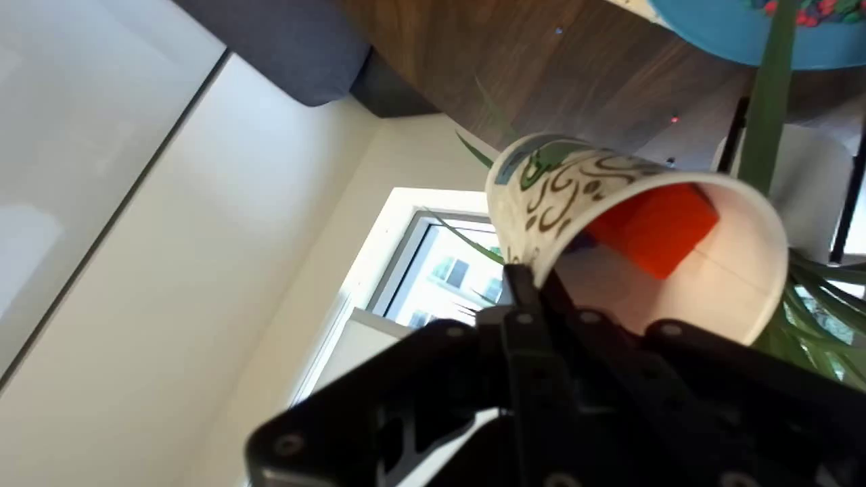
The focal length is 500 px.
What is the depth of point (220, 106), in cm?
174.9
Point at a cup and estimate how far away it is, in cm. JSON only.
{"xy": [560, 180], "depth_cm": 17.0}
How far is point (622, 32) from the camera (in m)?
0.43
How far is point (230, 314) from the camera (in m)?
1.91
